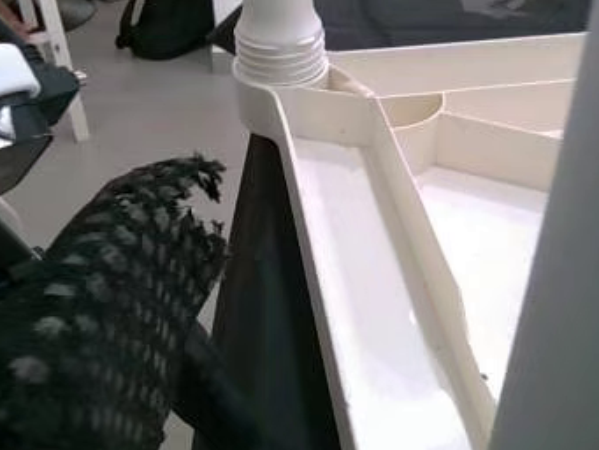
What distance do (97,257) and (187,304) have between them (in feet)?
0.039

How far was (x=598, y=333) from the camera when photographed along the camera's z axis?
67 millimetres

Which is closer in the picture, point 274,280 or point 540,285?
point 540,285

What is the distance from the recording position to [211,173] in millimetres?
103

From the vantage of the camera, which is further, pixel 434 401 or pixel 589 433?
pixel 434 401

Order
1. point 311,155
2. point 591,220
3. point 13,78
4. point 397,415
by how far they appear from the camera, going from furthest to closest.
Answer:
point 311,155 > point 397,415 > point 13,78 > point 591,220

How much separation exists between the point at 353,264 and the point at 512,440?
166 millimetres

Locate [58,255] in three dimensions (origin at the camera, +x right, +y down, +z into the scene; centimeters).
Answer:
(-2.6, 0.3, 8.1)

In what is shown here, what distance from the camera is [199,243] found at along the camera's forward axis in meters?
0.090

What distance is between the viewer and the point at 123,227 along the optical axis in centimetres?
8.4

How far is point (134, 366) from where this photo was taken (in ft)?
0.246

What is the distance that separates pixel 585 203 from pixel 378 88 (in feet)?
0.950

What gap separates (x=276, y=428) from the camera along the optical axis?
230 millimetres

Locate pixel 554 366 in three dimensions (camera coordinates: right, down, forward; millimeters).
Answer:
(27, 15, 77)

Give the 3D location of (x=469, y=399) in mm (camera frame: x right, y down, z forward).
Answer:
(50, 50, 209)

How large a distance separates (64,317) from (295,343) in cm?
18.4

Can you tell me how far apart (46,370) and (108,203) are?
0.027 metres

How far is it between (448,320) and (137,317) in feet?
0.536

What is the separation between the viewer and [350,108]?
320 millimetres

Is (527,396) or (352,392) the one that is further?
(352,392)

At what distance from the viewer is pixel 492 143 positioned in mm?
306

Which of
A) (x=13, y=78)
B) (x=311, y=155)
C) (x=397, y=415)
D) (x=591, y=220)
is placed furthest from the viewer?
(x=311, y=155)

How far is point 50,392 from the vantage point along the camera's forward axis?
0.068 metres
